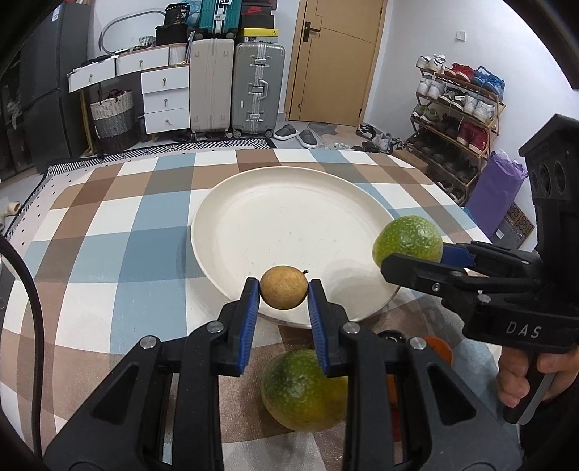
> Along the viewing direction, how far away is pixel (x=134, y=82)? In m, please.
1.26 m from the camera.
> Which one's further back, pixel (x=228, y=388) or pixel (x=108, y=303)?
Pixel (x=108, y=303) sits farther back.
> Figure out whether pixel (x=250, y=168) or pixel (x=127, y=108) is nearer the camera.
Pixel (x=250, y=168) is the nearer one.
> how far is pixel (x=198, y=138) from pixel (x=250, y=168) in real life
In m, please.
1.68 m
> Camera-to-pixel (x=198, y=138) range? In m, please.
Depth: 1.74 m.
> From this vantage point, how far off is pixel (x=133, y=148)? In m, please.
Pixel (x=133, y=148) sits about 1.56 m away.
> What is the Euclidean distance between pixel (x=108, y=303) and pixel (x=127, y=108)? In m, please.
approx 1.97 m
